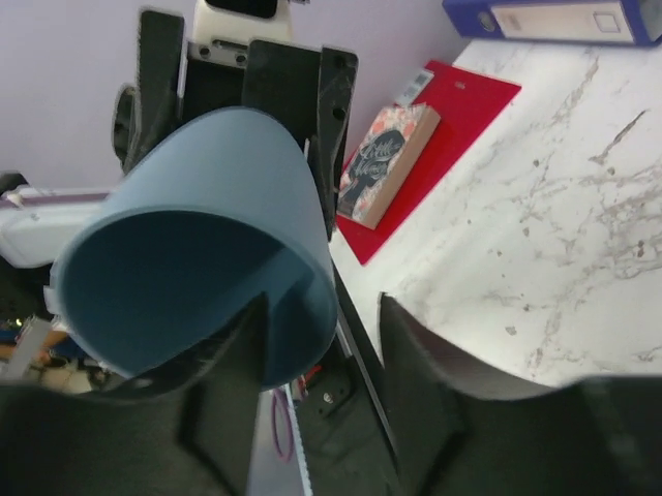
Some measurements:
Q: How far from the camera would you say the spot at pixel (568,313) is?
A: around 34.1 centimetres
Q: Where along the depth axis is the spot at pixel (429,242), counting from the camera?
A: around 50.7 centimetres
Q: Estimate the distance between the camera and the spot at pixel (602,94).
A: around 41.3 centimetres
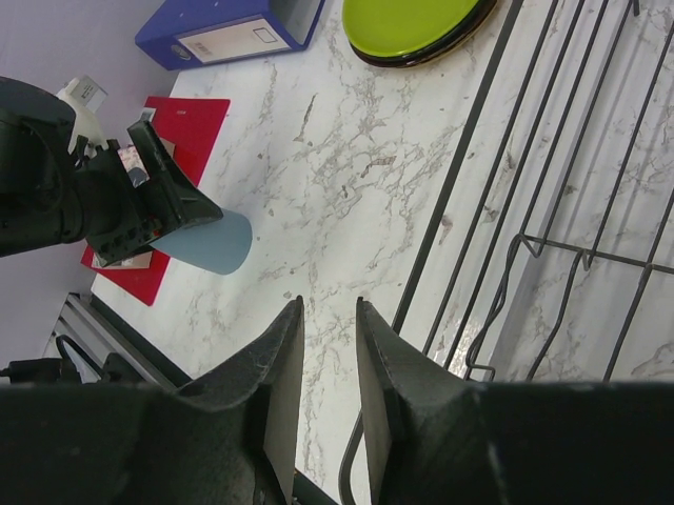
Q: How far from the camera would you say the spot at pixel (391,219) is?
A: around 38.2 centimetres
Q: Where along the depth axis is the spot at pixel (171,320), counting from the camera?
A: around 53.5 centimetres
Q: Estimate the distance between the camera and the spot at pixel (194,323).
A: around 50.7 centimetres
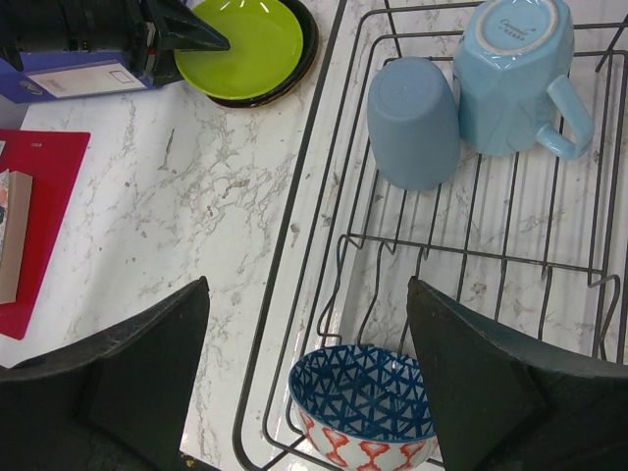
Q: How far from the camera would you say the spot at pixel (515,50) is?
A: around 24.0 centimetres
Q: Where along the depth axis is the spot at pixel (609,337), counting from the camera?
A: around 29.5 centimetres
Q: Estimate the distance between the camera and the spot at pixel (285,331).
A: around 39.1 centimetres
